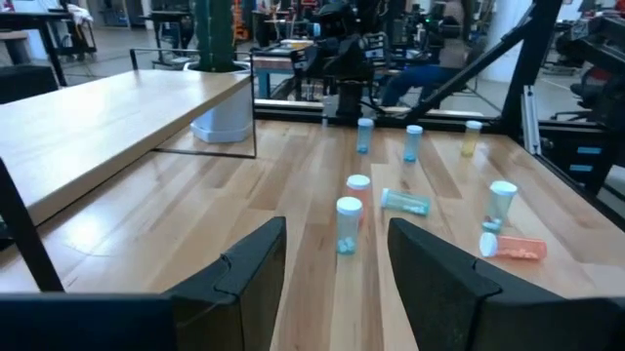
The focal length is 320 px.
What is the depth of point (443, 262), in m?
0.073
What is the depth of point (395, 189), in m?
0.481
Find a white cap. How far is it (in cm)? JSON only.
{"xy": [348, 204], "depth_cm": 33.1}
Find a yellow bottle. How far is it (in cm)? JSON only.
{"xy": [474, 126], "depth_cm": 59.1}
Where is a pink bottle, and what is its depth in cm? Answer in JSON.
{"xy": [498, 247], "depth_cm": 35.6}
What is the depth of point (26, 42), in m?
3.010
